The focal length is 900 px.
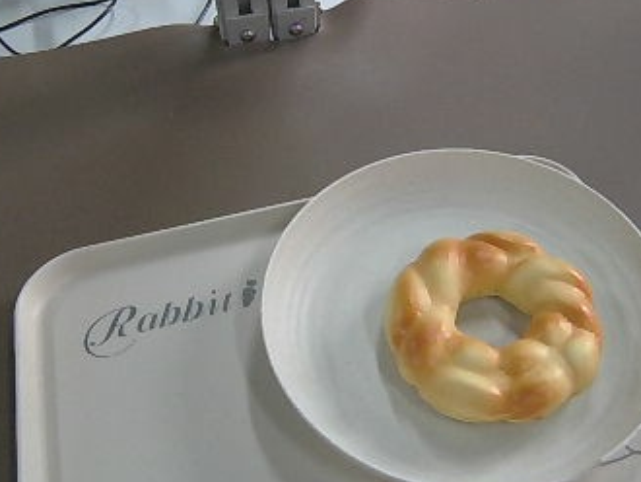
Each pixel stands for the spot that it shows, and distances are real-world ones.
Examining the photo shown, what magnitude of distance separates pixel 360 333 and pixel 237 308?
6.5cm

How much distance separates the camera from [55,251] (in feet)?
1.650

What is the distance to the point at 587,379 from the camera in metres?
0.408

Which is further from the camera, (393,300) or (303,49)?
(303,49)

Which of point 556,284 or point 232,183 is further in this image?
point 232,183

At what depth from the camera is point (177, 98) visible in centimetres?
57.9

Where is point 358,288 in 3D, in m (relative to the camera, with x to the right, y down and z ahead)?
(0.020, 0.024, 0.470)

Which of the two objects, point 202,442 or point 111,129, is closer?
point 202,442

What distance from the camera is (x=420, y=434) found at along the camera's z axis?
16.35 inches

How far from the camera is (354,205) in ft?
1.601

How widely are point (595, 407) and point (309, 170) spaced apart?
0.214 meters

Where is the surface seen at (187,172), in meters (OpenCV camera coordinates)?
(-0.077, -0.041, 0.537)

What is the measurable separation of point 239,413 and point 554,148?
9.72 inches

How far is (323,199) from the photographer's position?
0.479m

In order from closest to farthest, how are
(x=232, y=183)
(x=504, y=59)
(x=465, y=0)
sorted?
(x=232, y=183), (x=504, y=59), (x=465, y=0)

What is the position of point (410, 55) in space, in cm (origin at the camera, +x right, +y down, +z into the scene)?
(6.1, -12.5, 59.9)

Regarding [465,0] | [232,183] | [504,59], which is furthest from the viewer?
[465,0]

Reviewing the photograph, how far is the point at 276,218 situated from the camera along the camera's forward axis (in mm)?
500

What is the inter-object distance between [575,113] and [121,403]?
31.8 centimetres

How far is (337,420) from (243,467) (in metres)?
0.045

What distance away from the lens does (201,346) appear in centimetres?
45.7

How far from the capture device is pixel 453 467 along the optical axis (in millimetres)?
405

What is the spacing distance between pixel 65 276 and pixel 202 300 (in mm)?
73
